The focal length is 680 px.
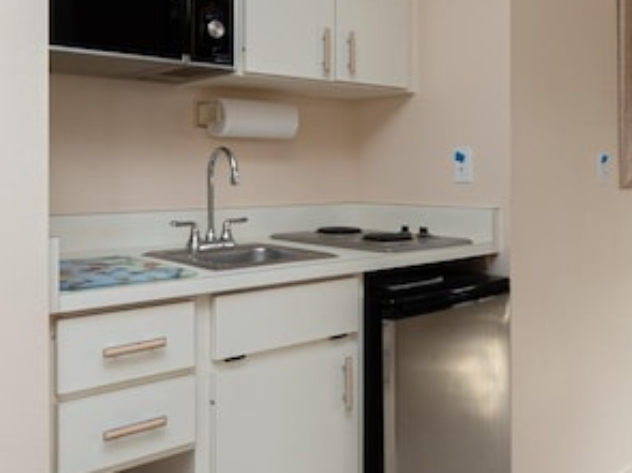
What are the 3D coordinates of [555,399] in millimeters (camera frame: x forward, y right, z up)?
(2471, 871, -580)

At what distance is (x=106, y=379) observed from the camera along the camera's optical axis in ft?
4.97

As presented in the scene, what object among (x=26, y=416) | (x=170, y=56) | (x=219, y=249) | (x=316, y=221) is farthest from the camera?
(x=316, y=221)

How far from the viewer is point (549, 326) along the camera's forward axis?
2423 mm

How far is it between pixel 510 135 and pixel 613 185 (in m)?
0.73

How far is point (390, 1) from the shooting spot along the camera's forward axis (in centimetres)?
237

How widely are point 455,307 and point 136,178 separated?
105 cm

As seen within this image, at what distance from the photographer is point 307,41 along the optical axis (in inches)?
84.5

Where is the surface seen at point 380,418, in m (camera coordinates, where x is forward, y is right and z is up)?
(1.95, 0.19, -0.50)

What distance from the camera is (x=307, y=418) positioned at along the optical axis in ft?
6.17

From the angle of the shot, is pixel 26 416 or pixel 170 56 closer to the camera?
pixel 26 416

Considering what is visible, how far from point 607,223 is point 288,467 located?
1596 millimetres

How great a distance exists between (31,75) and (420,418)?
1.36 metres

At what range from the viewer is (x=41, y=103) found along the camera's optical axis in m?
1.28

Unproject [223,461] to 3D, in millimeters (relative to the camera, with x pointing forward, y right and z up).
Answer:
(1731, -217, -538)

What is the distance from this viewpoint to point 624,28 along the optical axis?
2654 mm

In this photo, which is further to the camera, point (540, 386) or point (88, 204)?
point (540, 386)

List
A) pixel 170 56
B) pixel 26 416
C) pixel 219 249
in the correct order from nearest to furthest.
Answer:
pixel 26 416, pixel 170 56, pixel 219 249

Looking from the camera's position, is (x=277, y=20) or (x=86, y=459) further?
(x=277, y=20)

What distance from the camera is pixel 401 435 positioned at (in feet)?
6.37

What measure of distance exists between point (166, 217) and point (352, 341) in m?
0.72

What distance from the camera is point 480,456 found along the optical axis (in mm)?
2150

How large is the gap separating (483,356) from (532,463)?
0.53m
